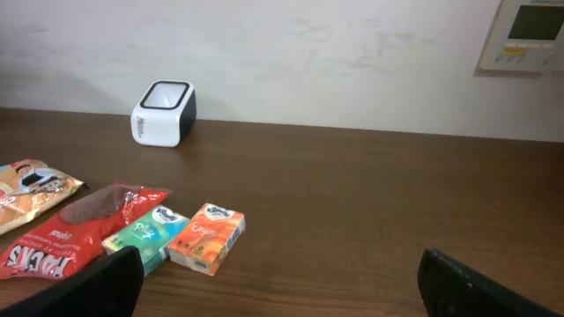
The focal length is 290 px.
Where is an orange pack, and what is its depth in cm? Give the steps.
Pixel: (200, 246)
Endpoints: (186, 266), (225, 210)
Span in pixels = sqrt((225 - 186)**2 + (266 - 210)**2) = 68 px
Physical span ~ 7.1 cm
Distance from the camera = focal length * physical span / span in pixels = 290 * 7.1 / 68 = 30.3 cm
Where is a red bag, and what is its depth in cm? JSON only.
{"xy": [49, 254], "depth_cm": 26.4}
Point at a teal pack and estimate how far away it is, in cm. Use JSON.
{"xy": [150, 233], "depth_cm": 29.1}
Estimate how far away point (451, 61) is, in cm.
55.0
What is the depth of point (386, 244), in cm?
33.1
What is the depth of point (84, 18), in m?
0.559
